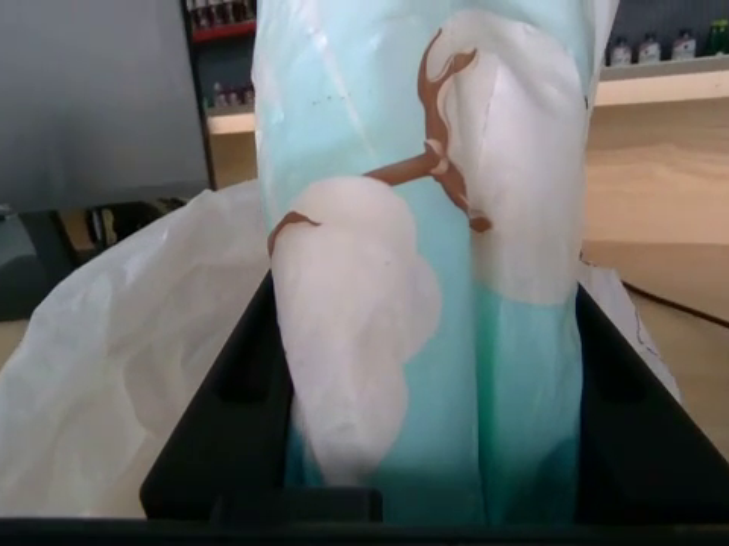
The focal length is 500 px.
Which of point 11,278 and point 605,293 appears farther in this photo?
point 11,278

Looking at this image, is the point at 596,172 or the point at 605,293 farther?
the point at 596,172

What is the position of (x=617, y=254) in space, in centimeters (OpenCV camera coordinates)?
(25.7, -1.9, 49.8)

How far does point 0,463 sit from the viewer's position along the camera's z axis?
162 mm

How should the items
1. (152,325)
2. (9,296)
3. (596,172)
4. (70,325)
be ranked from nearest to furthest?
1. (70,325)
2. (152,325)
3. (596,172)
4. (9,296)

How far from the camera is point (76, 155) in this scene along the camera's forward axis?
22.62 inches

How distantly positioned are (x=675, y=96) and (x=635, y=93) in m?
0.028

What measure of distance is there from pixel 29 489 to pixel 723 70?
480 millimetres

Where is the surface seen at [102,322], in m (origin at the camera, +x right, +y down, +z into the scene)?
(-0.102, 0.019, 0.198)

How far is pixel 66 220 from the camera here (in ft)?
2.154

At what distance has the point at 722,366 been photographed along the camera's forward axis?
0.325 m

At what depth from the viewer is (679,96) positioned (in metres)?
0.376

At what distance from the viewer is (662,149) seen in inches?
18.51

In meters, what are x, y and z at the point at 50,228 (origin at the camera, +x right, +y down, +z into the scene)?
(-0.381, -0.054, 0.618)

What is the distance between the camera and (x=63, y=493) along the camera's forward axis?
19.0 cm

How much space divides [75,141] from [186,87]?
6.03 inches

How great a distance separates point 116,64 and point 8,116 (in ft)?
0.493

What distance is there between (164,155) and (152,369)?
0.382 m

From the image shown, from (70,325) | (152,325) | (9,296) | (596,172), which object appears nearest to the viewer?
(70,325)

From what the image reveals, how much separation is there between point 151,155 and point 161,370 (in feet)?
1.272

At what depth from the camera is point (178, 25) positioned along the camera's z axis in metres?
0.522

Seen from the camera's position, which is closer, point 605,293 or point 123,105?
point 605,293

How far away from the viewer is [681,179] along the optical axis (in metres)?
0.475
